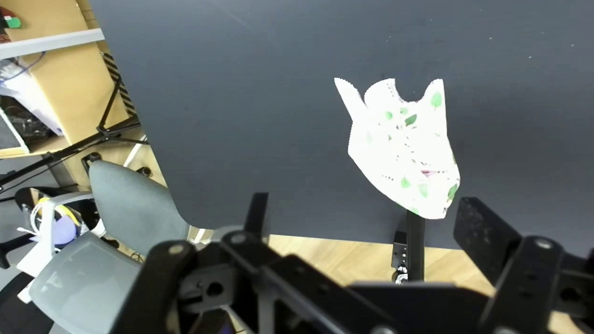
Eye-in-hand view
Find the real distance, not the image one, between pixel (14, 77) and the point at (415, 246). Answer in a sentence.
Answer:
Pixel (14, 77) and the point at (415, 246) sit about 141.0 centimeters from each other.
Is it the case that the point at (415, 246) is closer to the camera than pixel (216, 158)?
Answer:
Yes
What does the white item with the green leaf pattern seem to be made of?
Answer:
It seems to be made of thin, flexible material such as paper or fabric.
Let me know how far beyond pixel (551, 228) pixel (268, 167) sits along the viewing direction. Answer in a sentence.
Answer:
Along the viewing axis, pixel (268, 167) lies beyond pixel (551, 228) by 15.1 centimeters.
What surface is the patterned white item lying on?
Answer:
It is lying on a dark, flat tabletop.
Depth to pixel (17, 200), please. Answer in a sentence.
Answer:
In camera coordinates, pixel (17, 200) has a depth of 188.9 centimeters.
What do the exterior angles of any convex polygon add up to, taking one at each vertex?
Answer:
They always add up to 360 degrees.
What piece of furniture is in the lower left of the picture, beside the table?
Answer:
A grey chair
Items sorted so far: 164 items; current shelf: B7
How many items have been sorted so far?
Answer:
164 items
